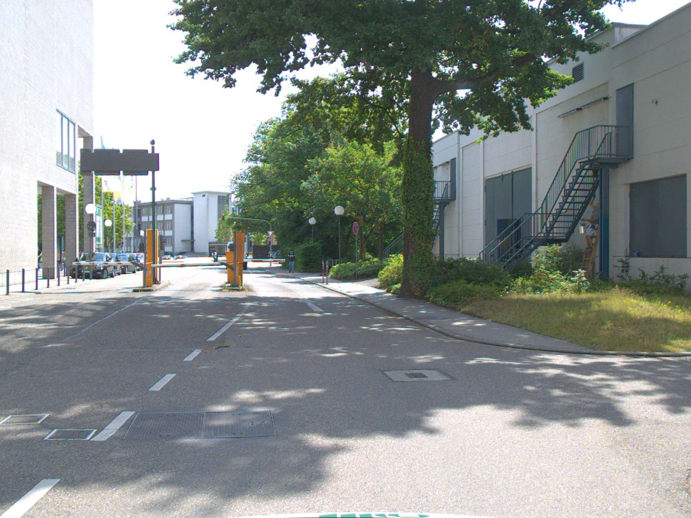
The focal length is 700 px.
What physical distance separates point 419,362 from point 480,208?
2792 cm

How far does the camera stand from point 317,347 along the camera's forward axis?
10641 millimetres

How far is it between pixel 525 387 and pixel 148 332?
736 cm

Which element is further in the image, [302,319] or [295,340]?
[302,319]

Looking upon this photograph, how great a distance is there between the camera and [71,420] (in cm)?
617

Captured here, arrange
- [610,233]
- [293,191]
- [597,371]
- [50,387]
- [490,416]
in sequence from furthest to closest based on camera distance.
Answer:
[293,191], [610,233], [597,371], [50,387], [490,416]

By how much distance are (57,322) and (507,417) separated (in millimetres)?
10684

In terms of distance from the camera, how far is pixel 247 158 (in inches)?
2865

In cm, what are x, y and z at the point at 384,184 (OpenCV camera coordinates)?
(233, -430, 4202)

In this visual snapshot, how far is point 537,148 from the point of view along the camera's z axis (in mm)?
29498

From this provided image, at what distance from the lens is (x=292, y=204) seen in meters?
68.6

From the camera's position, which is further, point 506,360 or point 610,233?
point 610,233

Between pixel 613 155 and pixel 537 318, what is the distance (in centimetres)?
1023

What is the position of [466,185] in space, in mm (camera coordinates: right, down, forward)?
(6693, -3901, 38754)

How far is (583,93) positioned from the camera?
84.5 ft

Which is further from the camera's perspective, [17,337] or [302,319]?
[302,319]

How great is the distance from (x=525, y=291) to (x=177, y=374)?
1311cm

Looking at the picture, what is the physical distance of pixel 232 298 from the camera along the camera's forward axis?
21283 millimetres

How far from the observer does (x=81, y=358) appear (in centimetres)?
966

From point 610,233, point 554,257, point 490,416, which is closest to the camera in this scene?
point 490,416

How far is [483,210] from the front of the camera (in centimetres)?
3583

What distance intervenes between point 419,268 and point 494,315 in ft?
18.8

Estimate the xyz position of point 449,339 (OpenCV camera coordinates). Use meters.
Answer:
(1.80, 1.32, 12.11)
